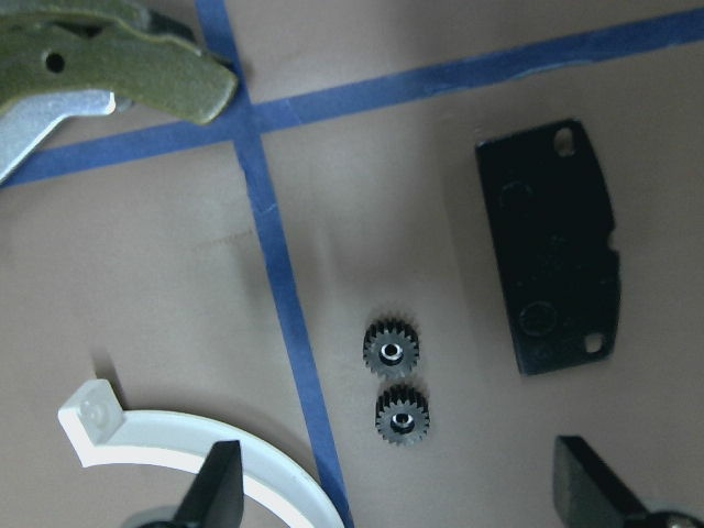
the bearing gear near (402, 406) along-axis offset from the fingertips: 2 in.
